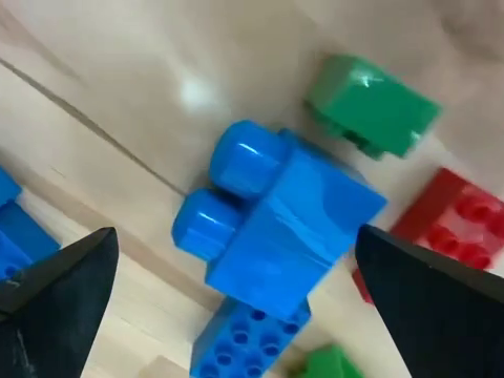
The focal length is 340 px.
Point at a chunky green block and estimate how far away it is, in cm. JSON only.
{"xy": [369, 110], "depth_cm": 10.7}
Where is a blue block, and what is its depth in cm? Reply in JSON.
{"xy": [243, 340], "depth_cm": 16.0}
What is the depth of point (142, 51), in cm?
13.3
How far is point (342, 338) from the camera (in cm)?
18.2
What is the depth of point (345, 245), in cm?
12.5
